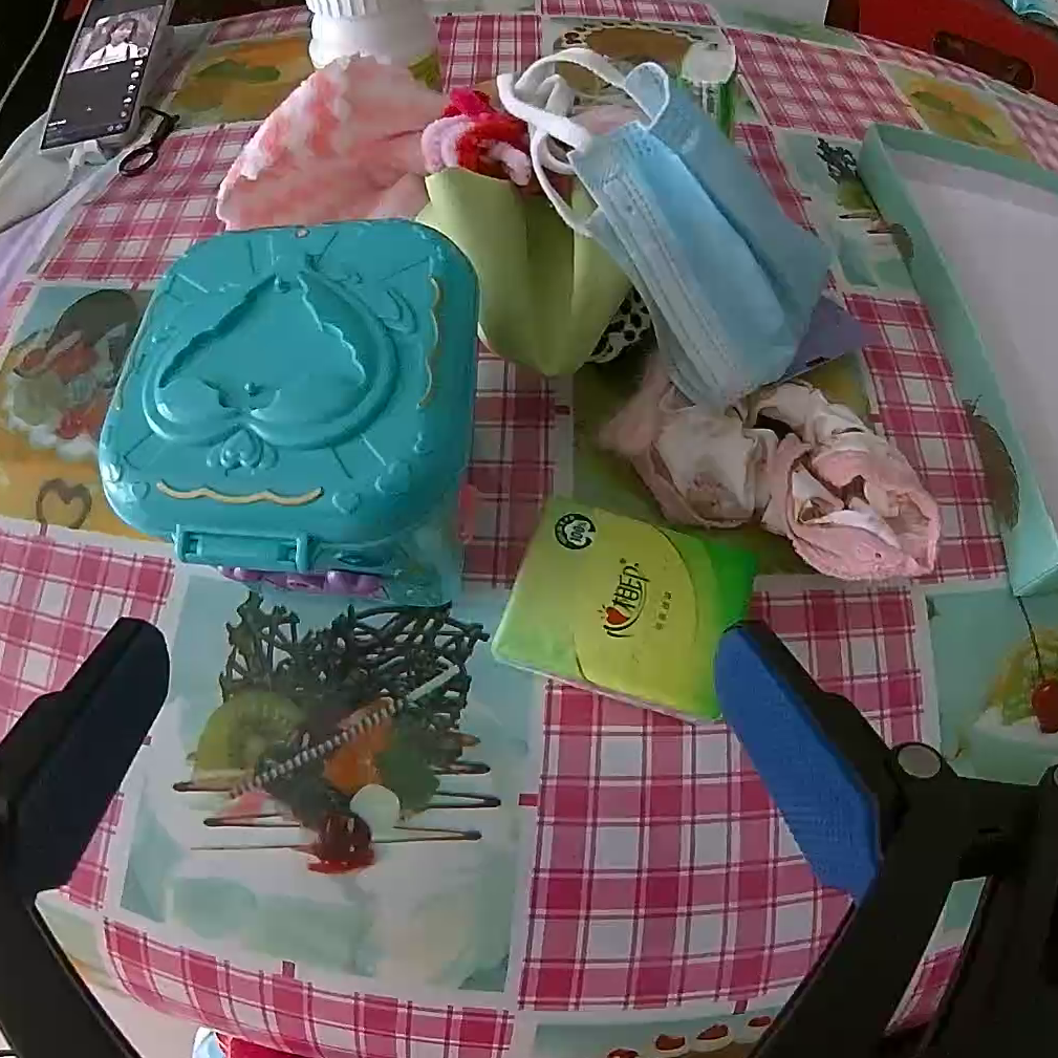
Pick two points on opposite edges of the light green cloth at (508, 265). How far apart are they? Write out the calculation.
Actual span ≈ 6.2 cm
Opposite edges: (430, 198), (597, 341)
Span in the image = √((597 − 430)² + (341 − 198)²) = 220 px
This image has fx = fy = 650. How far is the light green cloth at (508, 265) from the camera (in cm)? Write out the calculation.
Distance = focal length × actual span / span in the image = 650 × 6.2 / 220 = 18.3 cm
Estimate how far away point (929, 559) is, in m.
0.125
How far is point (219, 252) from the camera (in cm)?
14.3
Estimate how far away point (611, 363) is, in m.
0.214
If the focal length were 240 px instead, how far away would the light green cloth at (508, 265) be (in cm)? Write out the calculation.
Distance = focal length × actual span / span in the image = 240 × 6.2 / 220 = 6.8 cm
